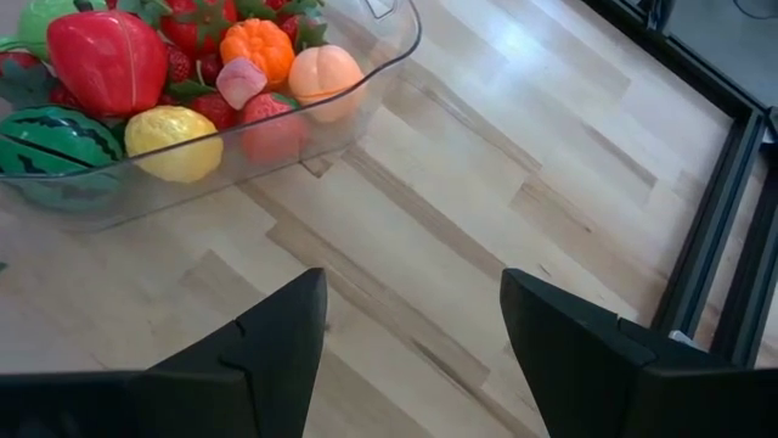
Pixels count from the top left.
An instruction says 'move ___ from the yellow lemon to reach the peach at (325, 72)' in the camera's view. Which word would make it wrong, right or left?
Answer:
left
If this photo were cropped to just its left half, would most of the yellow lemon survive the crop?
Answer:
yes
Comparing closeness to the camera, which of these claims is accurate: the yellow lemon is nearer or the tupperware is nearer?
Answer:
the yellow lemon is nearer
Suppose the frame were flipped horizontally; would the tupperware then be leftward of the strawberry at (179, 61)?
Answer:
yes
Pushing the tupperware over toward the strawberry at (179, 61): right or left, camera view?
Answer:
left
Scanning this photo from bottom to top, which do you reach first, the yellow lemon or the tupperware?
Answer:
the yellow lemon
